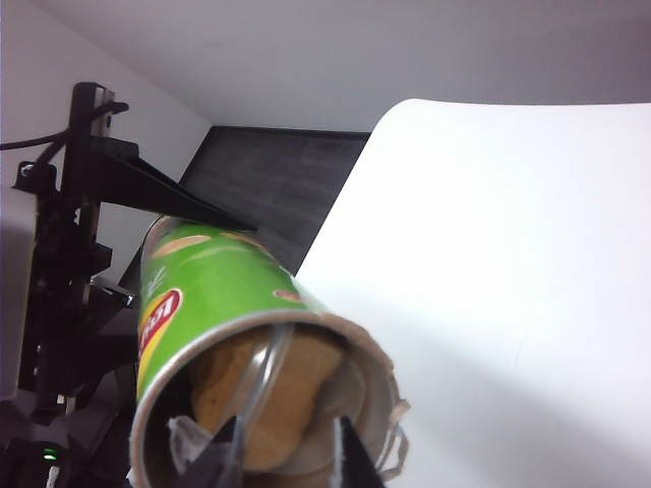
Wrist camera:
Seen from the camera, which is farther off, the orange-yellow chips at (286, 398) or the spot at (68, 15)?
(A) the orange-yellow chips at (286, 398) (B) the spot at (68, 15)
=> (B) the spot at (68, 15)
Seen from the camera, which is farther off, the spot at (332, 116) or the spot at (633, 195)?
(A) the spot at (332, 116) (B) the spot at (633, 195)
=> (A) the spot at (332, 116)
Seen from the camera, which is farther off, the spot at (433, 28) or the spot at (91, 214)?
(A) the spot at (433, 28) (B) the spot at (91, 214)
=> (A) the spot at (433, 28)
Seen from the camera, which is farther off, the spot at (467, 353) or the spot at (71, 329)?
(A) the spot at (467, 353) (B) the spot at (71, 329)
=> (A) the spot at (467, 353)
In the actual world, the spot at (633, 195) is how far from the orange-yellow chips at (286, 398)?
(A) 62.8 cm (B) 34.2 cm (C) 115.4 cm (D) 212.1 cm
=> (B) 34.2 cm
